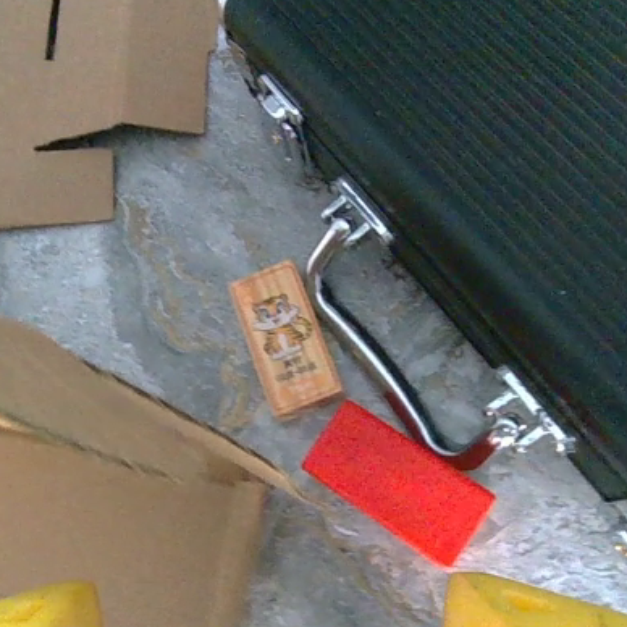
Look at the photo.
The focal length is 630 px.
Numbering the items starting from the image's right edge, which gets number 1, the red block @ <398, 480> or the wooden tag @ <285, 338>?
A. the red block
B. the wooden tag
A. the red block
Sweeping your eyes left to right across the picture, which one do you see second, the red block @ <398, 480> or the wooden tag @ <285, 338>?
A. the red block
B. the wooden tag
A. the red block
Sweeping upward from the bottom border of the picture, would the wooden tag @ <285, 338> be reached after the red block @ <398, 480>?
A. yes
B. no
A. yes
